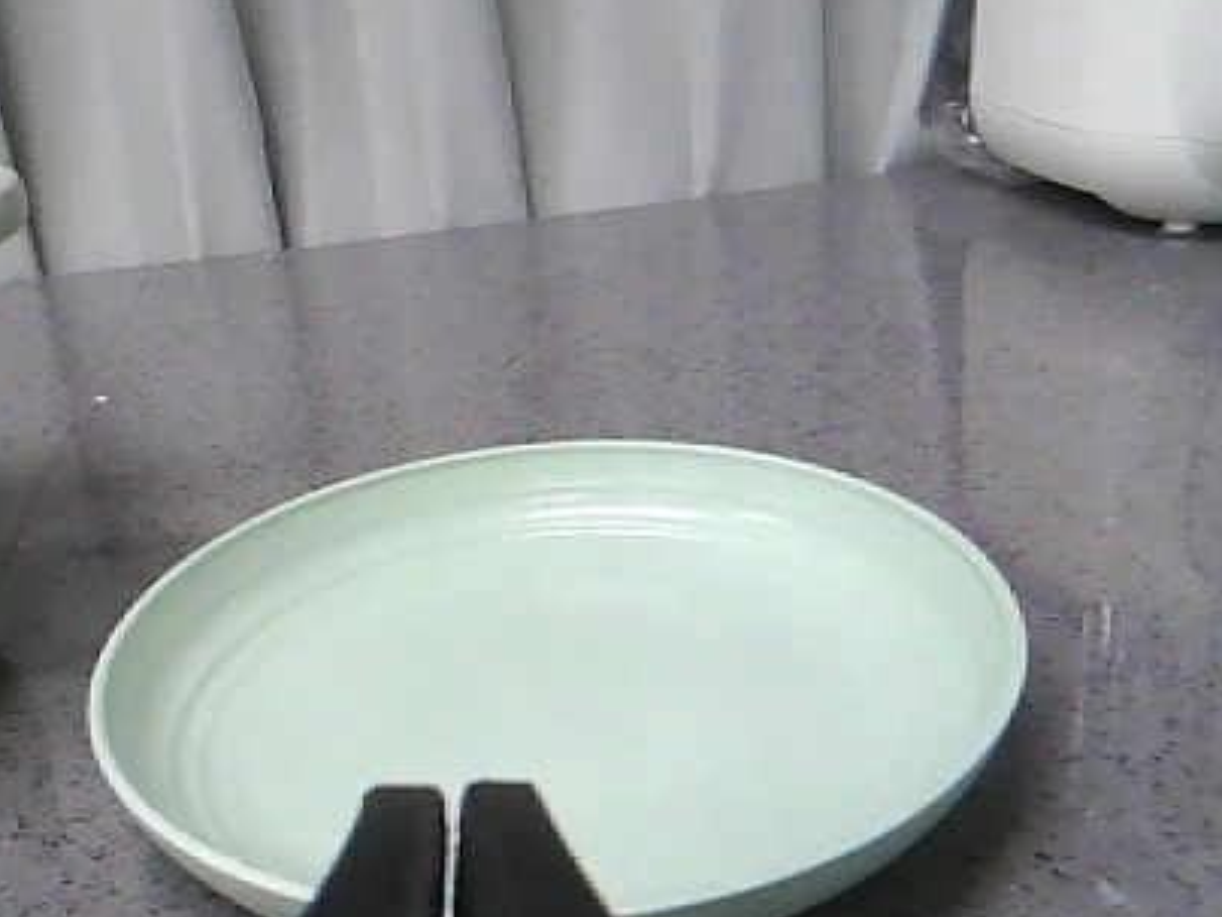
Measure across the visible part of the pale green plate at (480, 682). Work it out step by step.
Physical span ≈ 18.9 cm
Edge pixels: (103, 652), (1002, 725)
Apparent span = √((1002 - 103)² + (725 - 652)²) = 902 px
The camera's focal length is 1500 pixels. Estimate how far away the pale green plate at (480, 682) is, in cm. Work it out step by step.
Depth = focal length · physical span / apparent span = 1500 · 18.9 / 902 = 31.4 cm
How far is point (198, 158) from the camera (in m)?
0.756
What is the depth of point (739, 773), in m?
0.308
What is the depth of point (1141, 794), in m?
0.300
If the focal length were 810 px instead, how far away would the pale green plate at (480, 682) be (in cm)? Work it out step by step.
Depth = focal length · physical span / apparent span = 810 · 18.9 / 902 = 17.0 cm
